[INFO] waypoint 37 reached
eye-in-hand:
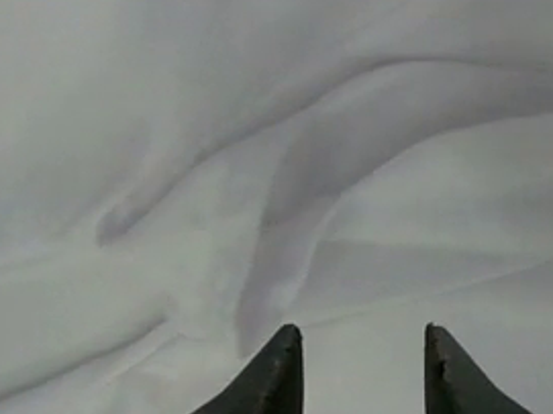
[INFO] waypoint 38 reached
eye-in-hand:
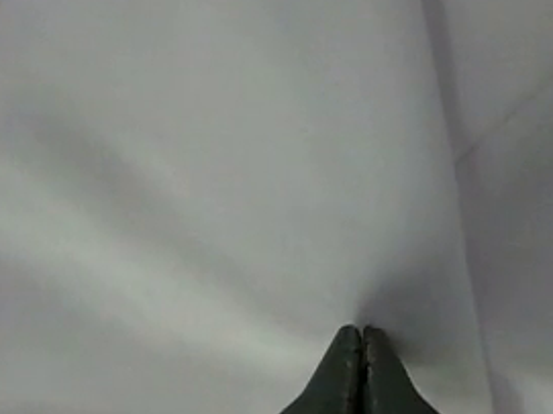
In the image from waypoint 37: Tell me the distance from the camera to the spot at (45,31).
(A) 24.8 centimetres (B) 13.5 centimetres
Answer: A
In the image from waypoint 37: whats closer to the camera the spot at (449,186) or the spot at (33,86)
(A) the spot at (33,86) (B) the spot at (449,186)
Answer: B
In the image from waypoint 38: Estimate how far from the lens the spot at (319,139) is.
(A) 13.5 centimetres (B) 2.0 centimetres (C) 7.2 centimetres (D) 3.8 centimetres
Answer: A
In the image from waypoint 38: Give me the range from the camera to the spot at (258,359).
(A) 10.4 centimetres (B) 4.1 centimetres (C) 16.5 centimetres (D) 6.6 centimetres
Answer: C
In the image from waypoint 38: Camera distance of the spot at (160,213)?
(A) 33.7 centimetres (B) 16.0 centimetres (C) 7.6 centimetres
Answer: B
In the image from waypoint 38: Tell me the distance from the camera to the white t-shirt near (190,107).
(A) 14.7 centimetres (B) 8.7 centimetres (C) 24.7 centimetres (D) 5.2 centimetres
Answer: A
